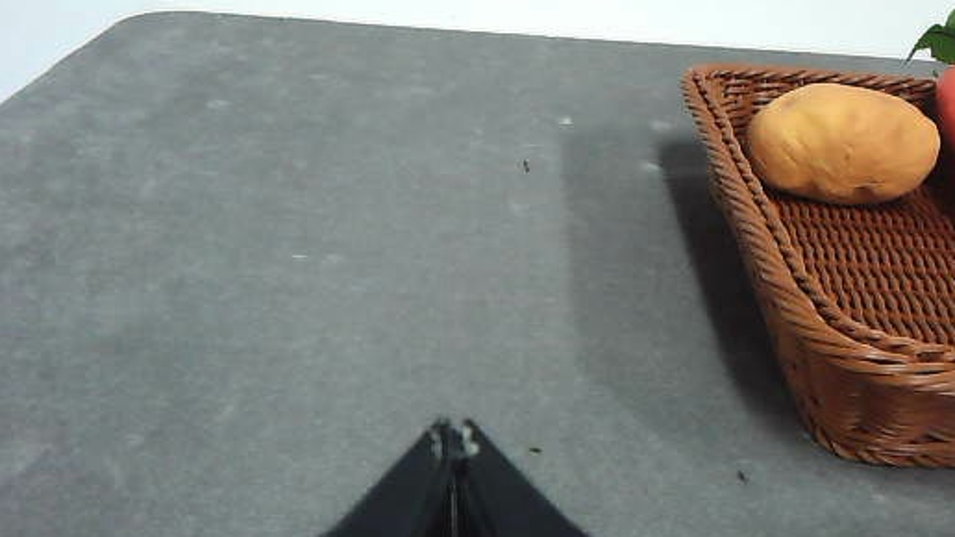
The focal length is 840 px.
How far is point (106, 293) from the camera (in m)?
0.372
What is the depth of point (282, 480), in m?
0.285
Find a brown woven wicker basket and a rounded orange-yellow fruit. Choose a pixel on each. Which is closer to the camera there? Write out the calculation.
Brown woven wicker basket: pixel (885, 371), depth ≈ 25.4 cm
Rounded orange-yellow fruit: pixel (843, 143), depth ≈ 42.6 cm
Depths: 25.4 < 42.6
Answer: brown woven wicker basket
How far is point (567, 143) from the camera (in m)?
0.539
